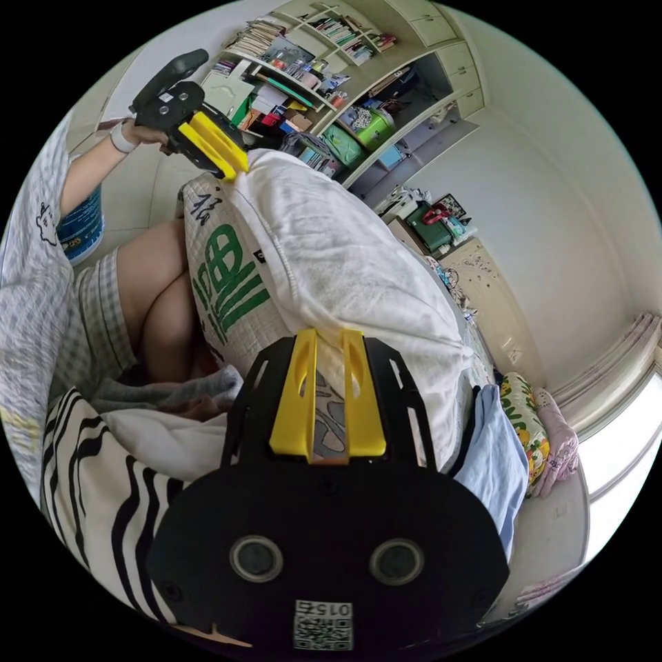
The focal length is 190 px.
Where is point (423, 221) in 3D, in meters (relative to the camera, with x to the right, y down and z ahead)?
(1.203, -1.444, 2.086)

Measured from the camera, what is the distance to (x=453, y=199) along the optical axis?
81.41 inches

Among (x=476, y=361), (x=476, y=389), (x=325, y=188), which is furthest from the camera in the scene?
(x=476, y=361)

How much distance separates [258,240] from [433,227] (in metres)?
2.614

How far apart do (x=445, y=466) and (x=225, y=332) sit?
0.405 meters

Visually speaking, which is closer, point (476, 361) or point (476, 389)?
point (476, 389)

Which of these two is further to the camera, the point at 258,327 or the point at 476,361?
the point at 476,361

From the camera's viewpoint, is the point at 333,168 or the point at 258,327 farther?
the point at 333,168

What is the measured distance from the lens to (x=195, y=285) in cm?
34.8

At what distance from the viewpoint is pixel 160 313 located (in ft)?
1.099

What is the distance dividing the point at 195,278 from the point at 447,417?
51.6 cm

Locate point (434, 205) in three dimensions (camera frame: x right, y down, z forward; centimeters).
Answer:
(139.9, -170.5, 204.8)

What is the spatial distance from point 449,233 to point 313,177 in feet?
8.036

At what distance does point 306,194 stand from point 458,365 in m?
0.360

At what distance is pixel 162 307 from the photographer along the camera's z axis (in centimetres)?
33.7

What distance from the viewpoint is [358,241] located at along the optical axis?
281 millimetres

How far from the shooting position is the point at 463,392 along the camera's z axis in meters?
0.391

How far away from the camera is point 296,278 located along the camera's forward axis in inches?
9.09

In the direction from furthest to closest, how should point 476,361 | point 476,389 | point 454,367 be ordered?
point 476,361 > point 476,389 > point 454,367

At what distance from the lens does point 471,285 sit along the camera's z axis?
2172 millimetres

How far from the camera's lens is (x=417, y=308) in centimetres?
27.4

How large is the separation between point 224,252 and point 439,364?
14.62 inches

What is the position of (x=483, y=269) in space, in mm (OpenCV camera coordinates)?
(2072, -867, 2054)
